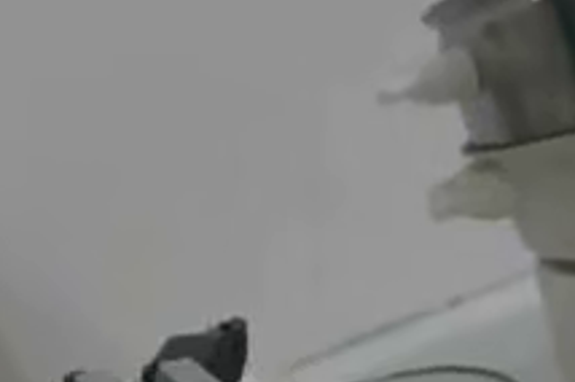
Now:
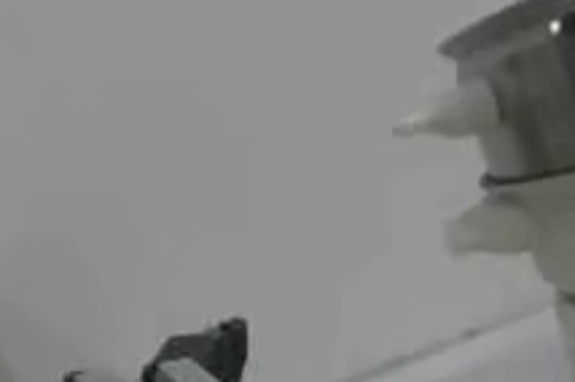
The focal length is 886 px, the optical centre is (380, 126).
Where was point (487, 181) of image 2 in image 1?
[469, 148]
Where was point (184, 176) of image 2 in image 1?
[172, 144]
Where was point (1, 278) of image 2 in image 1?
out of view
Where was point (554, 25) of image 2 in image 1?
out of view
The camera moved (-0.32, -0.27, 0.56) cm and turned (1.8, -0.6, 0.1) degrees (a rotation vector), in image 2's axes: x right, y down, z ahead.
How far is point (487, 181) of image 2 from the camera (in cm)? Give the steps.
Same point in image 1: (469, 148)
Lens distortion: small
Corrected for the turn = (469, 148) rotated by (-1.8, 0.6, -0.1) degrees = (479, 176)
Parallax in x = 479 - 487 = -8 px, too small to triangulate
Depth by eye: about 42.8 cm
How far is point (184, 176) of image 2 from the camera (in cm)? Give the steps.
Same point in image 1: (172, 144)
Lens distortion: small
Corrected for the turn = (172, 144) rotated by (-1.8, 0.6, -0.1) degrees = (182, 172)
Parallax in y = 172 - 176 = -4 px, too small to triangulate
Depth by eye: about 76.0 cm
